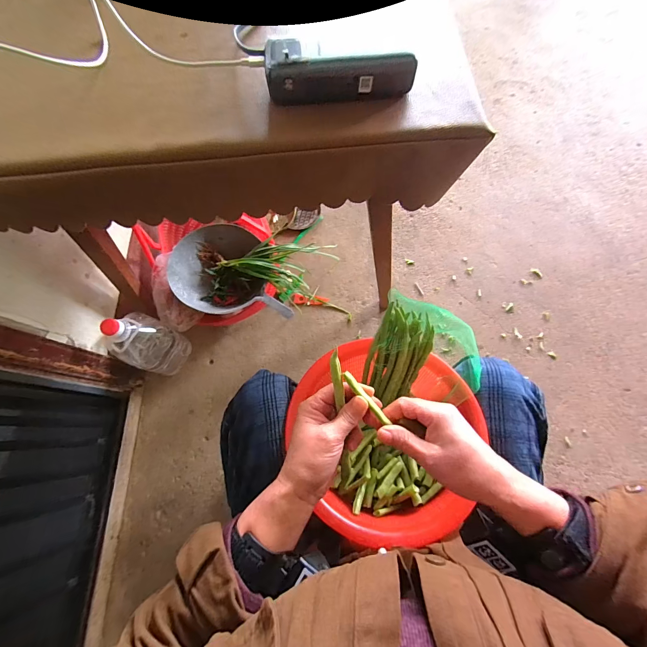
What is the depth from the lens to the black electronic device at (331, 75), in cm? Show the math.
Opposite edges: (264, 72), (416, 72)
Actual size parallel to the image plane ≈ 16.4 cm
Size in the image = 416 − 264 = 152 px
Focal length ≈ 320 px
Distance = focal length × actual size / size in the image = 320 × 16.4 / 152 = 34.5 cm
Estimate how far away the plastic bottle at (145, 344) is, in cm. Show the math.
Opposite edges: (100, 322), (184, 364)
Actual size parallel to the image plane ≈ 23.1 cm
Size in the image = √((184 − 100)² + (364 − 322)²) = 94 px
Distance = focal length × actual size / size in the image = 320 × 23.1 / 94 = 78.6 cm
